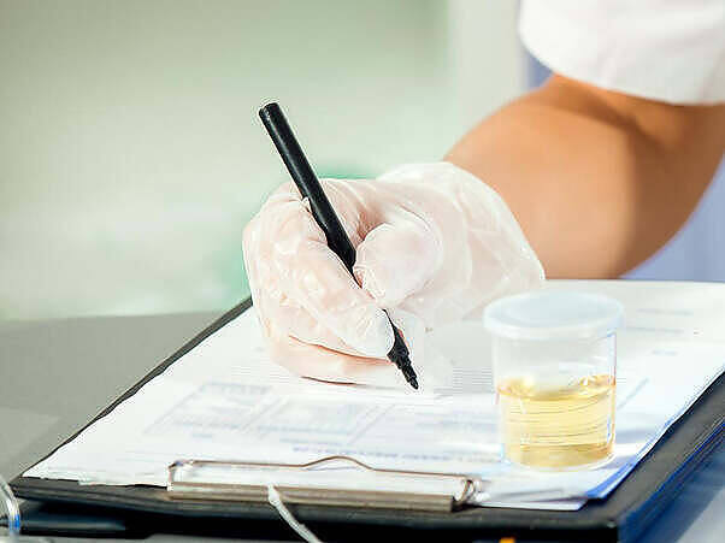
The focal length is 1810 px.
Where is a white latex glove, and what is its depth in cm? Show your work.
Location: (395, 269)
Edges: (255, 307), (518, 225)
Apparent size = sqrt((518 - 255)**2 + (307 - 225)**2) = 275 px
Actual size ~ 13.2 cm
Depth = focal length * actual size / apparent size = 1810 * 13.2 / 275 = 86.9 cm
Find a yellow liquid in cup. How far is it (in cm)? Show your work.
Location: (556, 421)
Edges: (500, 423), (613, 420)
Apparent size = sqrt((613 - 500)**2 + (423 - 420)**2) = 113 px
Actual size ~ 4.4 cm
Depth = focal length * actual size / apparent size = 1810 * 4.4 / 113 = 70.5 cm
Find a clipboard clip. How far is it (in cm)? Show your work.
Location: (320, 484)
Edges: (169, 477), (482, 489)
Apparent size = sqrt((482 - 169)**2 + (489 - 477)**2) = 313 px
Actual size ~ 12.1 cm
Depth = focal length * actual size / apparent size = 1810 * 12.1 / 313 = 70.0 cm
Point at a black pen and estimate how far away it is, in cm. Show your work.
Location: (324, 213)
Edges: (266, 105), (416, 387)
Apparent size = sqrt((416 - 266)**2 + (387 - 105)**2) = 319 px
Actual size ~ 14.7 cm
Depth = focal length * actual size / apparent size = 1810 * 14.7 / 319 = 83.4 cm
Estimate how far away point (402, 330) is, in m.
0.840
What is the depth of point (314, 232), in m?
0.850
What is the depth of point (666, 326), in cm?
87.7
